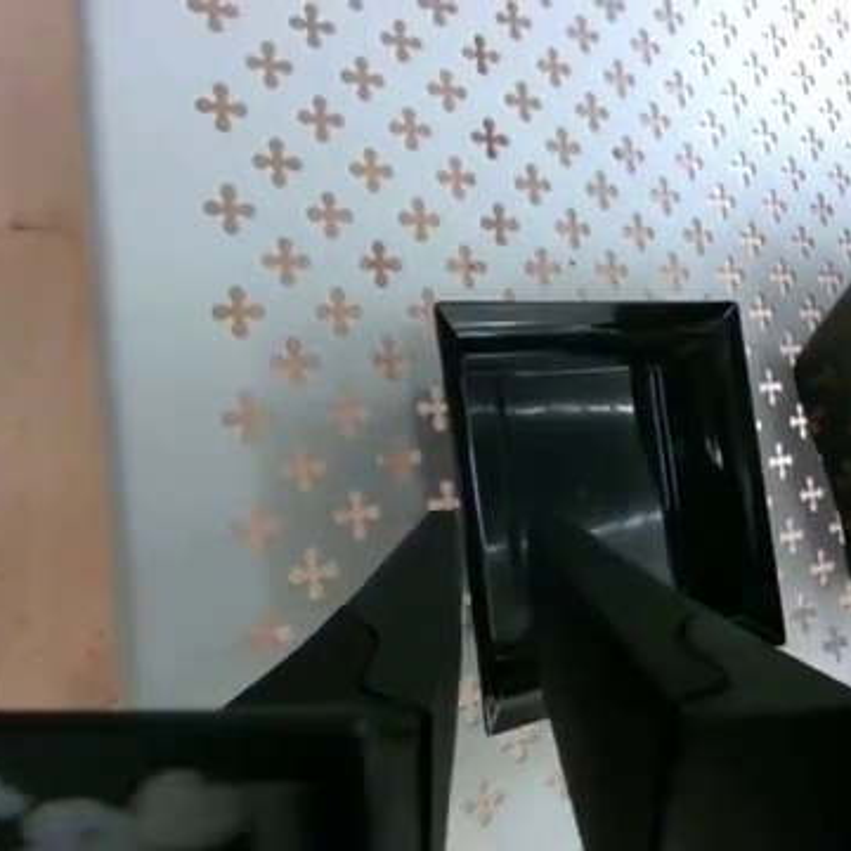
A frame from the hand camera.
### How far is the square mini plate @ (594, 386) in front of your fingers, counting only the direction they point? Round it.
4 cm

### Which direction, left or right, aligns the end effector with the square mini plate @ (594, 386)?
right

